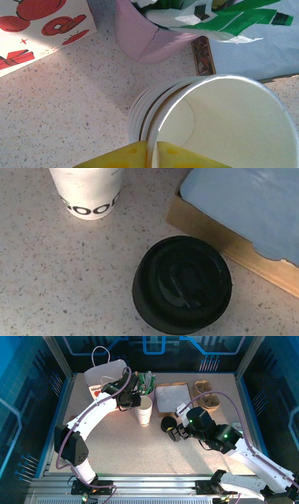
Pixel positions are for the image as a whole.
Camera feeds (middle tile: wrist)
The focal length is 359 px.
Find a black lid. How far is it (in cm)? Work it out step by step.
Position in the image: (182, 283)
Endpoints: (135, 307), (225, 262)
Size in the image = √((225 − 135)² + (307 − 262)²) = 101 px
True size ≈ 9.4 cm
Distance = focal length × true size ÷ size in the image = 359 × 9.4 ÷ 101 = 33.4 cm
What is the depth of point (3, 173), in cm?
41.0
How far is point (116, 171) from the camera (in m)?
0.311
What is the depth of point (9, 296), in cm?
35.4
